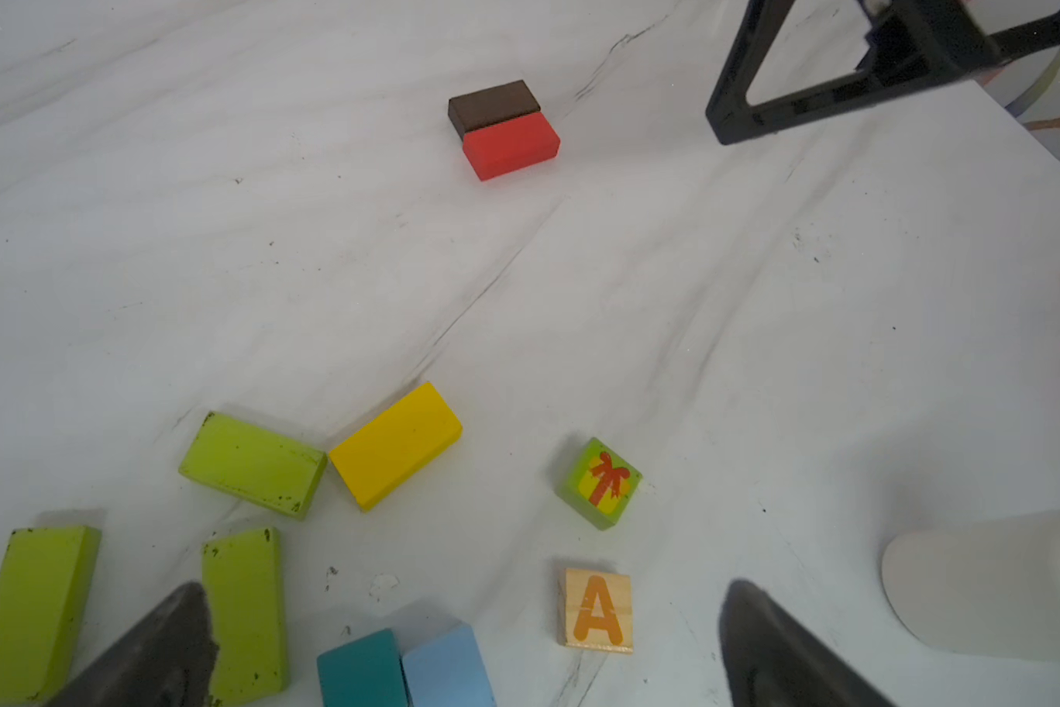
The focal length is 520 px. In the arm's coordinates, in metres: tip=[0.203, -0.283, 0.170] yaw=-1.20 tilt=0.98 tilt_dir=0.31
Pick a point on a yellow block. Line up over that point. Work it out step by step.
Yellow block: pixel (396, 445)
Going straight down, the gripper lands at: (427, 629)
Offset right in the picture ≈ -0.018 m
Offset up in the picture ≈ 0.073 m
Picture right, in the arm's axes = (cos(yaw), sin(yaw)) = (cos(-1.20), sin(-1.20)) = (0.362, -0.932)
Picture up, in the arm's axes = (-sin(yaw), cos(yaw)) = (0.932, 0.362)
Move = offset right · picture right + offset up · picture up = -0.018 · (0.362, -0.932) + 0.073 · (0.932, 0.362) = (0.062, 0.043) m
New position = tip + move = (0.203, -0.283) + (0.062, 0.043) = (0.265, -0.240) m
Length of the move = √(0.062² + 0.043²) = 0.075 m
Lined up before the move (within 0.02 m)? 0.075 ≥ 0.02, so no
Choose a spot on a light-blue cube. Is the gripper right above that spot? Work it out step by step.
Light-blue cube: pixel (449, 684)
Going straight down, the gripper lands at: (427, 629)
Offset right in the picture ≈ 0.008 m
Offset up in the picture ≈ -0.018 m
Picture right, in the arm's axes = (cos(yaw), sin(yaw)) = (cos(-1.20), sin(-1.20)) = (0.362, -0.932)
Picture up, in the arm's axes = (-sin(yaw), cos(yaw)) = (0.932, 0.362)
Move = offset right · picture right + offset up · picture up = 0.008 · (0.362, -0.932) + (-0.018) · (0.932, 0.362) = (-0.014, -0.014) m
New position = tip + move = (0.203, -0.283) + (-0.014, -0.014) = (0.189, -0.297) m
Length of the move = √((-0.014)² + (-0.014)²) = 0.01980 m
Lined up (within 0.02 m)? 0.01980 < 0.02, so yes
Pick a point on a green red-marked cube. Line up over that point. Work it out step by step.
Green red-marked cube: pixel (601, 482)
Going straight down, the gripper lands at: (427, 629)
Offset right in the picture ≈ 0.081 m
Offset up in the picture ≈ 0.056 m
Picture right, in the arm's axes = (cos(yaw), sin(yaw)) = (cos(-1.20), sin(-1.20)) = (0.362, -0.932)
Picture up, in the arm's axes = (-sin(yaw), cos(yaw)) = (0.932, 0.362)
Move = offset right · picture right + offset up · picture up = 0.081 · (0.362, -0.932) + 0.056 · (0.932, 0.362) = (0.082, -0.055) m
New position = tip + move = (0.203, -0.283) + (0.082, -0.055) = (0.285, -0.338) m
Length of the move = √(0.082² + (-0.055)²) = 0.099 m
Lined up before the move (within 0.02 m)? 0.099 ≥ 0.02, so no
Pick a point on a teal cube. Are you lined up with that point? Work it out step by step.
Teal cube: pixel (361, 688)
Going straight down, the gripper lands at: (427, 629)
Offset right in the picture ≈ -0.025 m
Offset up in the picture ≈ -0.018 m
Picture right, in the arm's axes = (cos(yaw), sin(yaw)) = (cos(-1.20), sin(-1.20)) = (0.362, -0.932)
Picture up, in the arm's axes = (-sin(yaw), cos(yaw)) = (0.932, 0.362)
Move = offset right · picture right + offset up · picture up = -0.025 · (0.362, -0.932) + (-0.018) · (0.932, 0.362) = (-0.026, 0.017) m
New position = tip + move = (0.203, -0.283) + (-0.026, 0.017) = (0.177, -0.266) m
Length of the move = √((-0.026)² + 0.017²) = 0.031 m
Lined up (within 0.02 m)? 0.031 ≥ 0.02, so no
